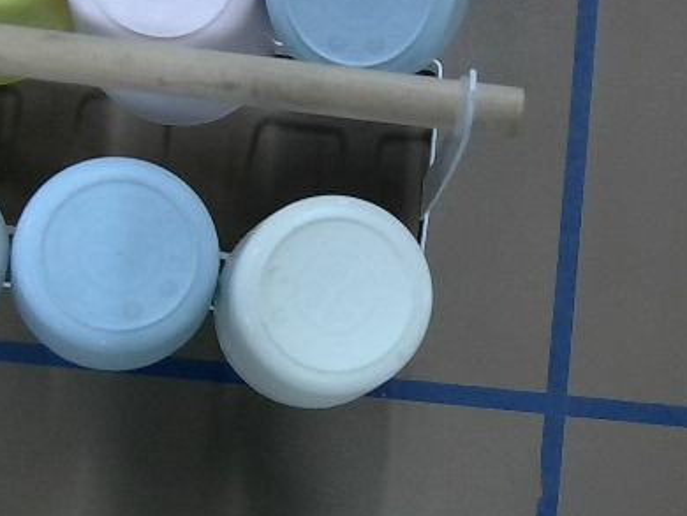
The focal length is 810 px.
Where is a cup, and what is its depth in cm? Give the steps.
Location: (326, 294)
Edge pixels: (236, 371), (409, 233)
Size in the image = sqrt((409 - 236)^2 + (371 - 233)^2) = 221 px
Physical size: about 6.6 cm
Distance = focal length * physical size / size in the image = 810 * 6.6 / 221 = 24.2 cm
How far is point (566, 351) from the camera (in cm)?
38.8
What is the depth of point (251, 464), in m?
0.382
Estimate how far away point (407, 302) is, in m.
0.233
